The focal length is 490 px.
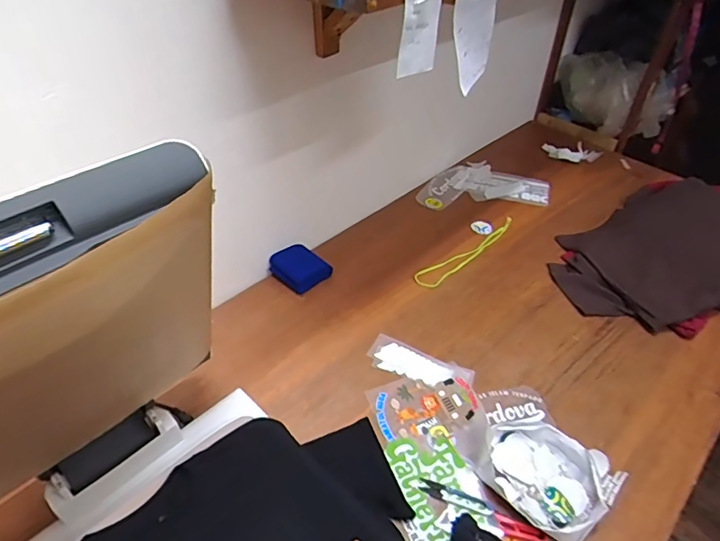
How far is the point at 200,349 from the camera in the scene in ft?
2.628

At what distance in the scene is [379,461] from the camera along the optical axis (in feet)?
2.768

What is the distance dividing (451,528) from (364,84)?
3.315 ft

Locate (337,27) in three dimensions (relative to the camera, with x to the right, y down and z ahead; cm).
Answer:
(-4.1, -44.3, 90.0)

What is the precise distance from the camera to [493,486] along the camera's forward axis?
807 millimetres

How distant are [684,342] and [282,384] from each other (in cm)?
88.0

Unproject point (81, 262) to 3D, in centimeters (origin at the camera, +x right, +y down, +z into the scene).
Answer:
(-24.5, -0.7, 43.3)

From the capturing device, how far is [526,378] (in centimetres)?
100.3

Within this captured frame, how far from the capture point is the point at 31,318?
435 millimetres

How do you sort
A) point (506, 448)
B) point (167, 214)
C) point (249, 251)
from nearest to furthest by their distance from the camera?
point (167, 214)
point (506, 448)
point (249, 251)

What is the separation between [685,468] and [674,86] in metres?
1.209

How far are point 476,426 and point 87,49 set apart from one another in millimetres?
861

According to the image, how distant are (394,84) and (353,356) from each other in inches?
27.91

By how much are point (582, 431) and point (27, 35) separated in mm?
1071

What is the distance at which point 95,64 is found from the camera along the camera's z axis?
0.723m

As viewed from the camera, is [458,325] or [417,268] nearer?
[458,325]

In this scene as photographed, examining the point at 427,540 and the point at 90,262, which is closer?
the point at 90,262

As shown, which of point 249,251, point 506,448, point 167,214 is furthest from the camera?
point 249,251

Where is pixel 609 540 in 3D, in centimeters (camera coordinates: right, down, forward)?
(38.8, 42.0, 76.8)

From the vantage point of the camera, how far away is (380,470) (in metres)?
0.830

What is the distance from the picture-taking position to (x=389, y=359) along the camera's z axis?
1006 millimetres

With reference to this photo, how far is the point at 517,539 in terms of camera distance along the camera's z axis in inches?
30.08

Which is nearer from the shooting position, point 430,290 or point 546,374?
point 546,374
